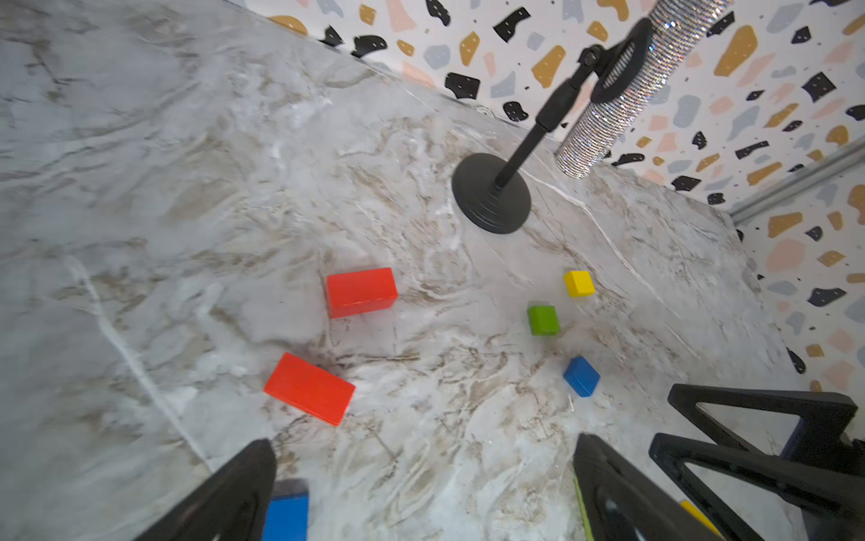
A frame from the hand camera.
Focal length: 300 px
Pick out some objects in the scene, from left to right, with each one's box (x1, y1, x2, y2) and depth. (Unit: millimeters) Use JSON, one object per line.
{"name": "blue block", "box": [261, 495, 309, 541], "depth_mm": 209}
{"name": "red rectangular block", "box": [264, 353, 355, 426], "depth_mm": 229}
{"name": "red rectangular block", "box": [326, 268, 398, 318], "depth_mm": 268}
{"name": "black stand", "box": [452, 18, 652, 234], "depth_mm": 389}
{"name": "green cube", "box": [528, 305, 560, 336], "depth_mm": 348}
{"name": "silver flexible duct hose", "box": [555, 0, 729, 179], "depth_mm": 205}
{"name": "blue block", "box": [564, 356, 600, 397], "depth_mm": 337}
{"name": "yellow cube", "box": [564, 271, 595, 297], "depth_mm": 389}

